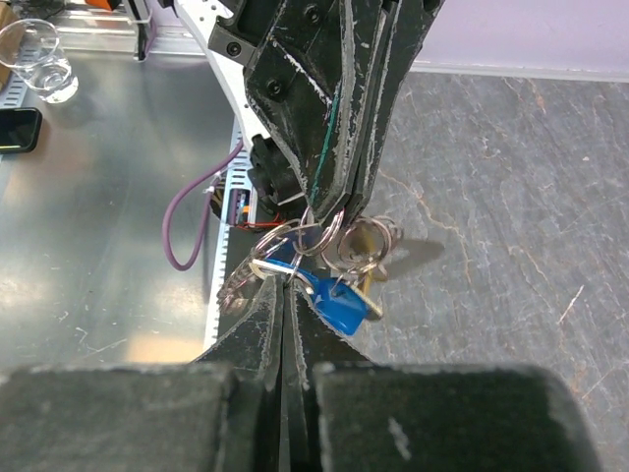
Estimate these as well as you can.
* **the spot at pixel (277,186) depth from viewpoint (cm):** 46.1
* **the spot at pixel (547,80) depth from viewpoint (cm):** 70.6
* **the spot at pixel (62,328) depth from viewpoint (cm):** 51.0
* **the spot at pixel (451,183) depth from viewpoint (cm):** 62.3
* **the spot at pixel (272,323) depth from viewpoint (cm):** 10.1
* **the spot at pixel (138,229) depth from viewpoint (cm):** 56.5
